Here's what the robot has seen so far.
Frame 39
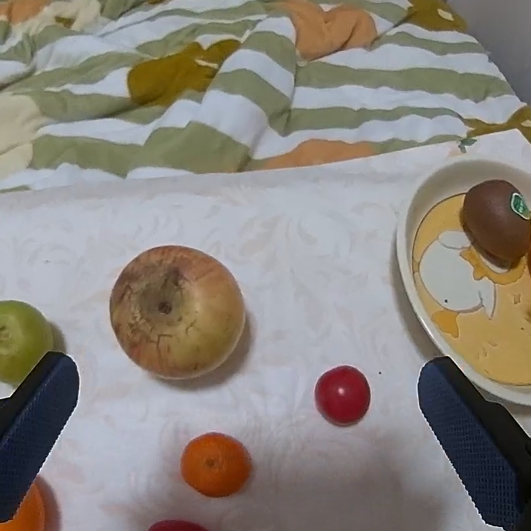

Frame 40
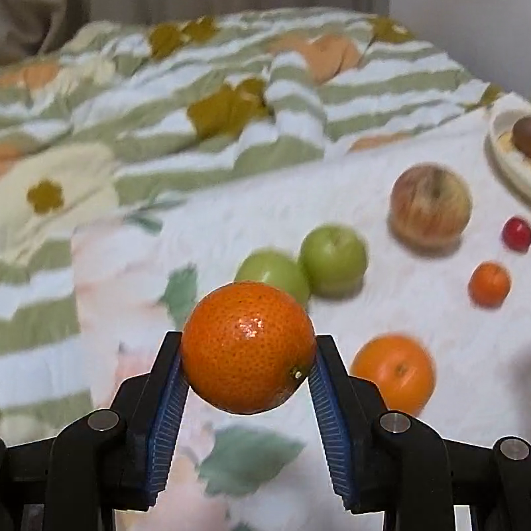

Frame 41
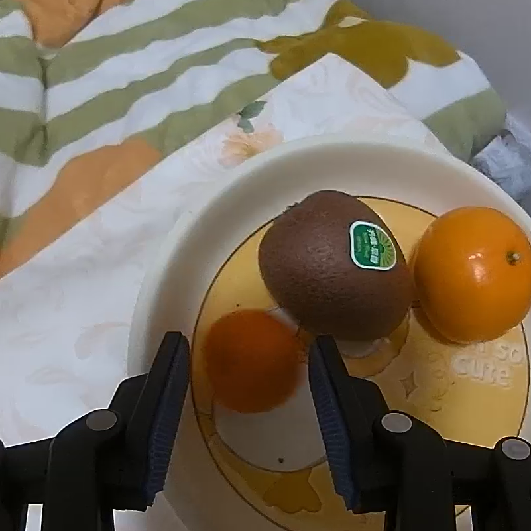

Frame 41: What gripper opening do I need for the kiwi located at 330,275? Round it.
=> The real-world width of the kiwi located at 330,275 is close to 5 cm.
